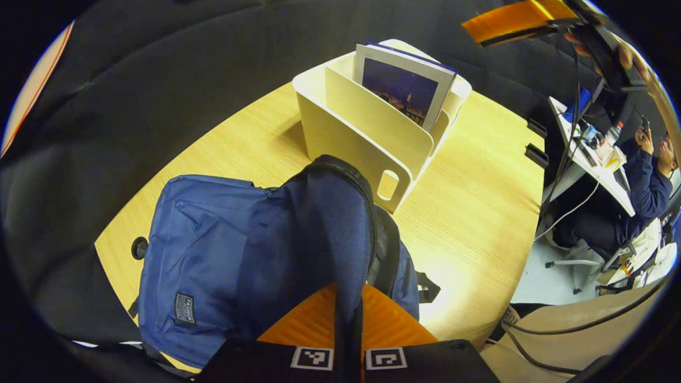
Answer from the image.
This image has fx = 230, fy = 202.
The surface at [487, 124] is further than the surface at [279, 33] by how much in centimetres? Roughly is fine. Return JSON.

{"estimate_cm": 11}

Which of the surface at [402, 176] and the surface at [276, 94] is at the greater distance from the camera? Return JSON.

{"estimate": "surface at [276, 94]"}

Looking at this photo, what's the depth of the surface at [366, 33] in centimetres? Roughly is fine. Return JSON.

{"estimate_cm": 58}

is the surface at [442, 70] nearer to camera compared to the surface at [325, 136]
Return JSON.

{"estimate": true}

